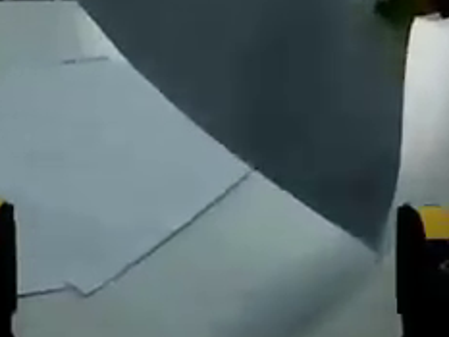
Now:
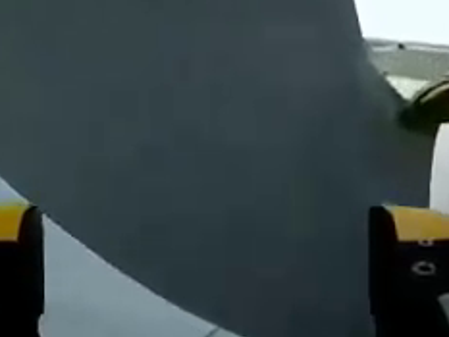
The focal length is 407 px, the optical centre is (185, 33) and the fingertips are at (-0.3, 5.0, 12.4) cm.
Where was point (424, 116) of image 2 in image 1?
[398, 8]
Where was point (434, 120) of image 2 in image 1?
[407, 13]
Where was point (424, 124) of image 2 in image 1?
[398, 17]
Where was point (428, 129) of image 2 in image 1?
[401, 24]
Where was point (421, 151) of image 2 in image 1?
[395, 45]
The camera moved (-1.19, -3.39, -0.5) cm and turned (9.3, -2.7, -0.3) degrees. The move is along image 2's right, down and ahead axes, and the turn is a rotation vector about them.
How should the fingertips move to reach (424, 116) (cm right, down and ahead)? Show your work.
Same point in image 1: (398, 8)
Lens distortion: too large to triangulate
Estimated depth: about 25.4 cm
Right of the camera: about 17.4 cm
Down from the camera: about 6.1 cm
From the fingertips = (right, down, depth) - fingertips = (17.4, 6.1, 25.4) - (-0.3, 5.0, 12.4) = (17.7, 1.1, 13.0) cm
Between the fingers? no
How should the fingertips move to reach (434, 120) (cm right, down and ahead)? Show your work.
Same point in image 1: (407, 13)
Lens distortion: too large to triangulate
Estimated depth: about 25.5 cm
Right of the camera: about 18.5 cm
Down from the camera: about 6.4 cm
From the fingertips = (right, down, depth) - fingertips = (18.5, 6.4, 25.5) - (-0.3, 5.0, 12.4) = (18.8, 1.4, 13.1) cm
Between the fingers? no
